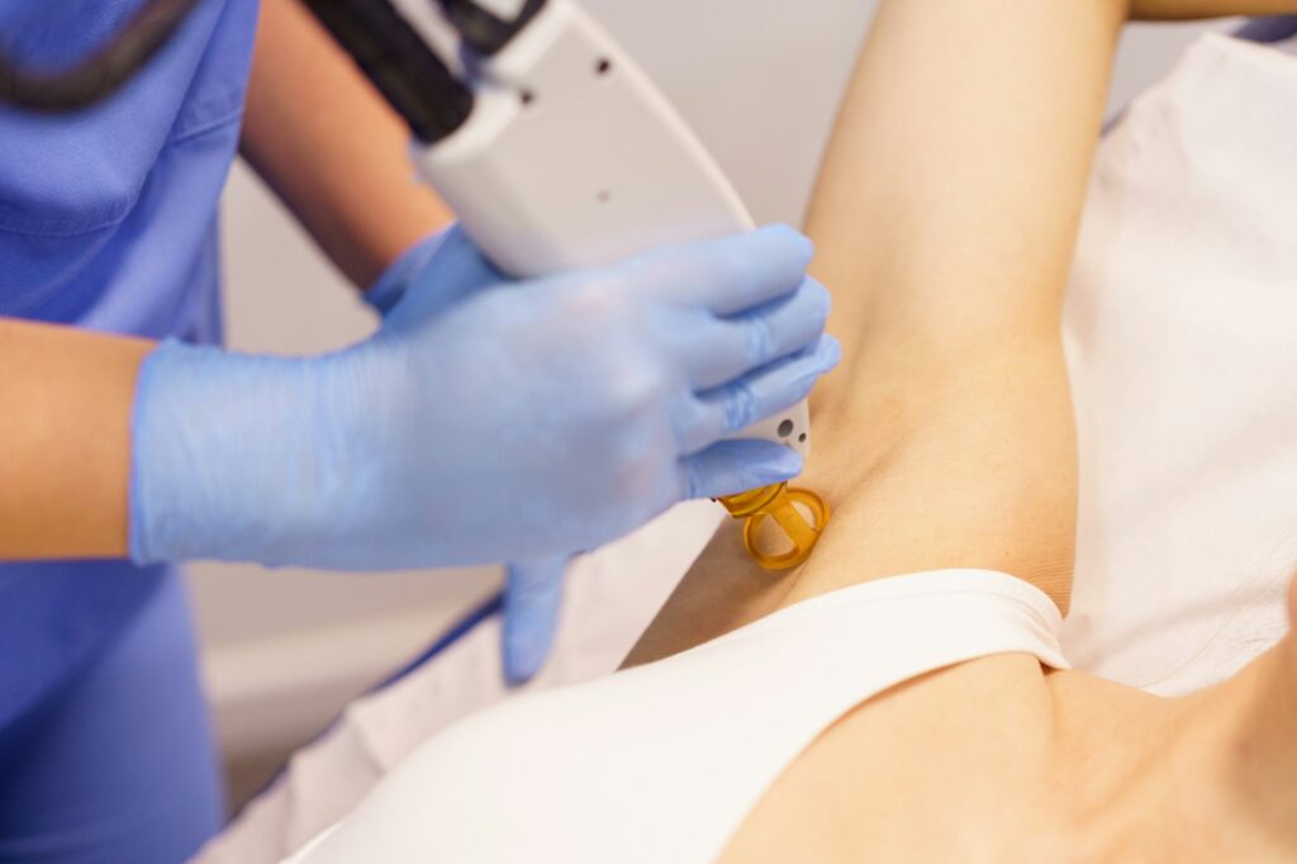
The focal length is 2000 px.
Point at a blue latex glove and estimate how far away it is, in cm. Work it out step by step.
Position in the image: (484, 414)
Endpoints: (131, 492), (831, 341)
Span in the image = √((831 − 131)² + (492 − 341)²) = 716 px
Physical span ≈ 19.0 cm
Depth = focal length × physical span ÷ span in the image = 2000 × 19.0 ÷ 716 = 53.1 cm
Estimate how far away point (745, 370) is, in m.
0.54
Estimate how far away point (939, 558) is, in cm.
55.9
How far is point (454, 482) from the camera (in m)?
0.53
